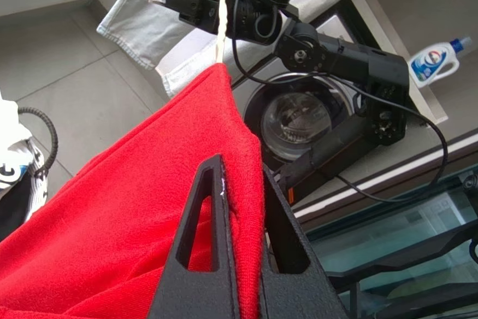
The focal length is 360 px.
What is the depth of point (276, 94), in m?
1.574
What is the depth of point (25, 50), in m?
1.241
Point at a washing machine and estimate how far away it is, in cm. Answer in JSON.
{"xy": [295, 122], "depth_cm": 166.6}
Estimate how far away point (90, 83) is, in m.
1.402
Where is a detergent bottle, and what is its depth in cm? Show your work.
Position in the image: (435, 61)
Opposite edges: (434, 44), (449, 75)
Span in pixels = √((449 - 434)² + (75 - 44)²) = 34 px
Actual span ≈ 14.9 cm
Depth = focal length × actual span / span in pixels = 360 × 14.9 / 34 = 157.8 cm
